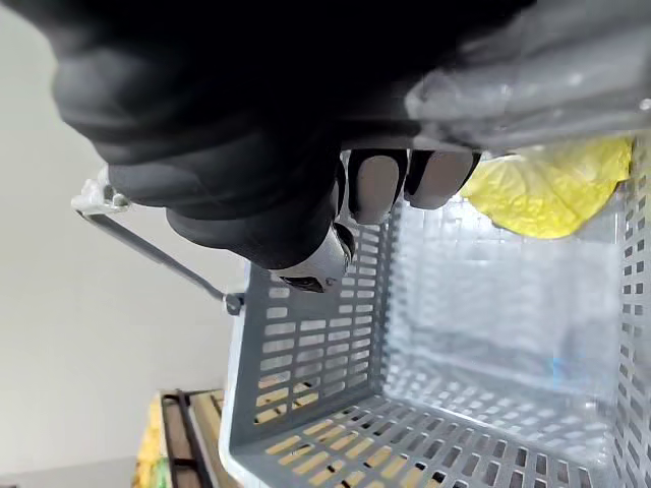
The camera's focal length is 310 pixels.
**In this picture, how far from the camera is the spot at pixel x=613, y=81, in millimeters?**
51mm

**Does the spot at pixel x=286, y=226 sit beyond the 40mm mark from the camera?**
yes

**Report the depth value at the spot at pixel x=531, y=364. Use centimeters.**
26.1cm

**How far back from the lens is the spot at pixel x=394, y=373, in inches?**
13.2in

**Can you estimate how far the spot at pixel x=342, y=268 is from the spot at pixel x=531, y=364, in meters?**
0.244m

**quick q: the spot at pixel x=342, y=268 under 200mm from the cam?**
yes

